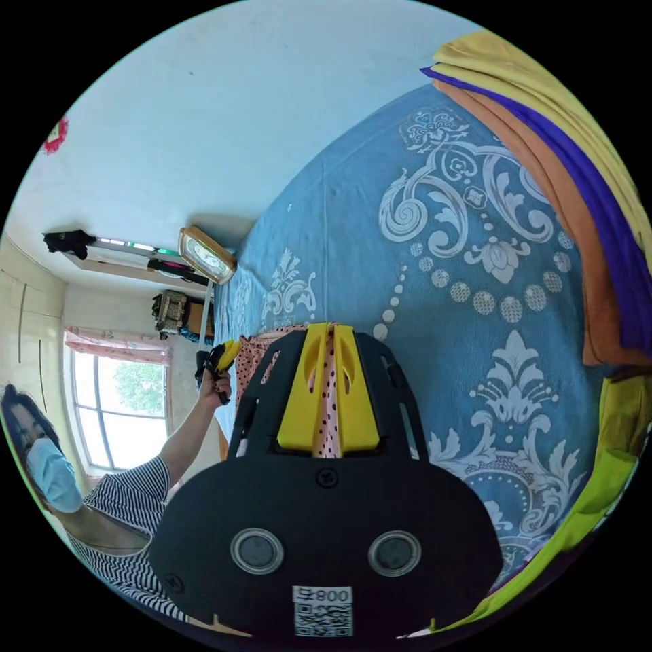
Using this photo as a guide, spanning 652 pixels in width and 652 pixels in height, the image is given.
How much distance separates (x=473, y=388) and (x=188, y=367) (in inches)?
179.09

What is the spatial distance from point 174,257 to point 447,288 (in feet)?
6.422

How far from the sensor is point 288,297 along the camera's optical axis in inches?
20.21

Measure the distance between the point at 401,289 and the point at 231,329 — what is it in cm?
100.7

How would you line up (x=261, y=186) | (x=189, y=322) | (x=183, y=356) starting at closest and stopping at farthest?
(x=261, y=186) → (x=189, y=322) → (x=183, y=356)

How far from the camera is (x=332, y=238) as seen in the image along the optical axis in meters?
0.390

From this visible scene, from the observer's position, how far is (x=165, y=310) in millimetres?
2349

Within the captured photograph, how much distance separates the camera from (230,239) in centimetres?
112.2

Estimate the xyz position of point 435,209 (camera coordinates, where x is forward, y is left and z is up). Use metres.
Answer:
(0.216, -0.153, 0.175)

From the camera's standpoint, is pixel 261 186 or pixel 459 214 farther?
pixel 261 186

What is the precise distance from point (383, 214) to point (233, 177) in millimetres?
742

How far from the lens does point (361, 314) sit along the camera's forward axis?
30.8cm

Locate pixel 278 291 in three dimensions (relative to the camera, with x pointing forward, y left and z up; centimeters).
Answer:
(56.4, 15.3, 12.1)

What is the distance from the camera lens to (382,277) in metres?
0.282

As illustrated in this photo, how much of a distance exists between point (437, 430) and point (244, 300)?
0.922 metres

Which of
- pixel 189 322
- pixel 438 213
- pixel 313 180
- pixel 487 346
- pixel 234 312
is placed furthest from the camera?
pixel 189 322

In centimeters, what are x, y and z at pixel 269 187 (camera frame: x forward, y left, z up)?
(67.8, 26.2, 63.1)

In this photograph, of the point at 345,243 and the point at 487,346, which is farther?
the point at 345,243

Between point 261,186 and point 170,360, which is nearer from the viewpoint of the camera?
point 261,186

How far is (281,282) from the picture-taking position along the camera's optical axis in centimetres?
55.7

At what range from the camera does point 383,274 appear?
28.2cm

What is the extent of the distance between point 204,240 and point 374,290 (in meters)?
1.175

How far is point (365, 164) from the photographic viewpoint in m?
0.325
